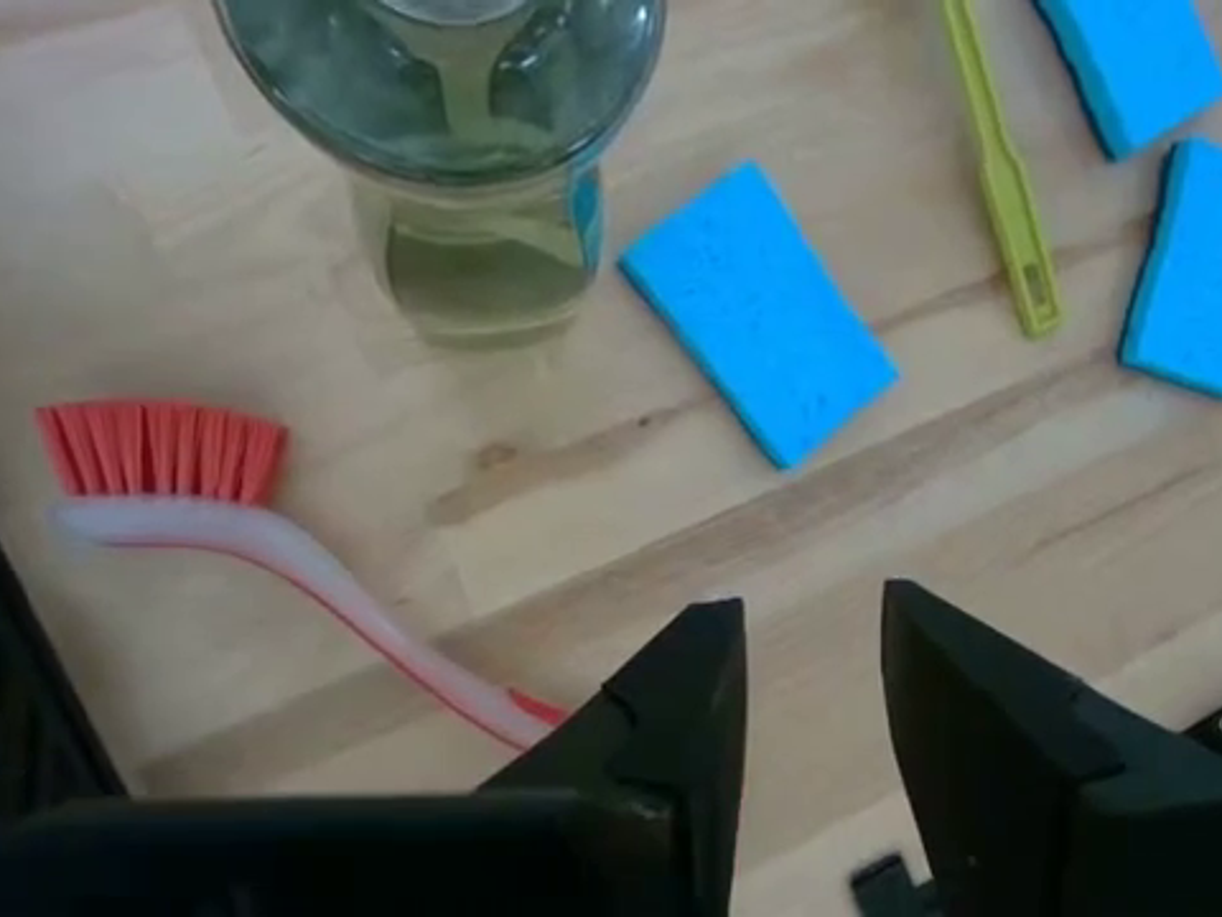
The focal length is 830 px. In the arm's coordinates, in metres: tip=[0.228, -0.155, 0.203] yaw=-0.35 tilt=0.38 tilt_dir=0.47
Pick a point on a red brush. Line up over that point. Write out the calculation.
Red brush: pixel (164, 462)
Where the gripper would land: (610, 478)
Offset right in the image ≈ -0.141 m
Offset up in the image ≈ 0.011 m
Image right, in the arm's axes = (cos(yaw), sin(yaw)) = (cos(-0.35), sin(-0.35)) = (0.939, -0.343)
Image up, in the arm's axes = (-sin(yaw), cos(yaw)) = (0.343, 0.939)
Move = offset right × image right + offset up × image up = -0.141 × (0.939, -0.343) + 0.011 × (0.343, 0.939) = (-0.129, 0.059) m
Goal = tip + move = (0.228, -0.155) + (-0.129, 0.059) = (0.099, -0.096) m
Length of the move = √((-0.129)² + 0.059²) = 0.142 m
Lined up to begin with (within 0.02 m)? 0.142 ≥ 0.02, so no
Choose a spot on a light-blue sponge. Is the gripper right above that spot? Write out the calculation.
Light-blue sponge: pixel (724, 266)
Where the gripper would land: (610, 478)
Offset right in the image ≈ 0.042 m
Offset up in the image ≈ 0.079 m
Image right, in the arm's axes = (cos(yaw), sin(yaw)) = (cos(-0.35), sin(-0.35)) = (0.939, -0.343)
Image up, in the arm's axes = (-sin(yaw), cos(yaw)) = (0.343, 0.939)
Move = offset right × image right + offset up × image up = 0.042 × (0.939, -0.343) + 0.079 × (0.343, 0.939) = (0.067, 0.060) m
Goal = tip + move = (0.228, -0.155) + (0.067, 0.060) = (0.295, -0.095) m
Length of the move = √(0.067² + 0.060²) = 0.090 m
Lined up (within 0.02 m)? 0.090 ≥ 0.02, so no
